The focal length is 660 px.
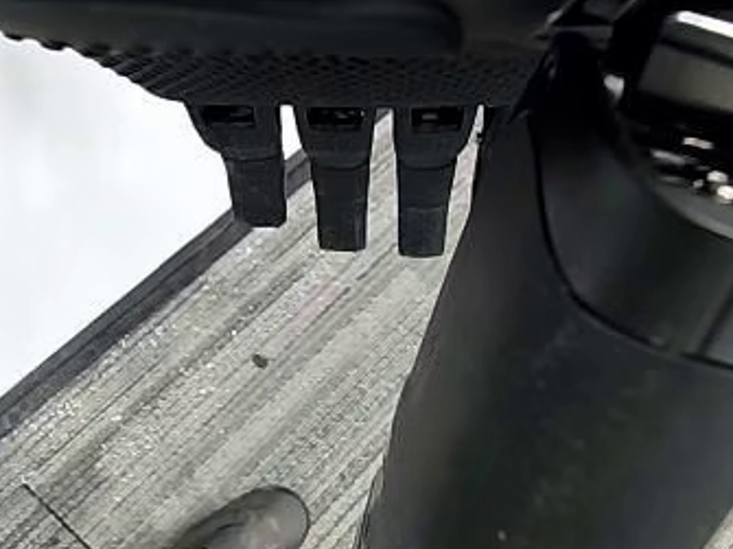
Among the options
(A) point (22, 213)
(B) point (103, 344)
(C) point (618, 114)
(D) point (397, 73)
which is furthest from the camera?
(B) point (103, 344)

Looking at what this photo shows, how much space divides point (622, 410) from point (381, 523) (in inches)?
1.73

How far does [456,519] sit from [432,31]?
5.6 centimetres

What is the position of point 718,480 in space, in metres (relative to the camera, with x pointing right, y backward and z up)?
(0.036, -0.068, -0.021)

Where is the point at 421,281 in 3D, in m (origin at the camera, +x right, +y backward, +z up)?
(0.055, -0.657, -0.006)

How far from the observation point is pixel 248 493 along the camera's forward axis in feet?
1.964

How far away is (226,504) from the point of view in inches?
23.43

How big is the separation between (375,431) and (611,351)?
58.1 centimetres

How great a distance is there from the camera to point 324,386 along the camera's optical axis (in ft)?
2.040

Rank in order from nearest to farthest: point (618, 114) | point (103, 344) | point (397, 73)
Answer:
point (618, 114), point (397, 73), point (103, 344)

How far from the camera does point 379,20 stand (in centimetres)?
5.8

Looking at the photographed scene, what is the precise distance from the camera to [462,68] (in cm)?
7.8

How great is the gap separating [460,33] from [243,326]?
0.573 meters

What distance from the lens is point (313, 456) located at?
61.3 cm

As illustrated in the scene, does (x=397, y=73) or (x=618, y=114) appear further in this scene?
(x=397, y=73)

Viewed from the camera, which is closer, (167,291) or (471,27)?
(471,27)

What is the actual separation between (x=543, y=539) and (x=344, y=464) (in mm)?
562

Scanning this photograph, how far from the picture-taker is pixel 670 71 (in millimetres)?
57

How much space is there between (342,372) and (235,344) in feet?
0.332

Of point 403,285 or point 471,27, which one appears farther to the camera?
point 403,285

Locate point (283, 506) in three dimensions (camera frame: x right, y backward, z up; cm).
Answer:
(-7.0, -59.4, -19.7)

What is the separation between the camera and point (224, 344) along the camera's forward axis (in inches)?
24.08

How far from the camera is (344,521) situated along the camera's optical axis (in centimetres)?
61.1
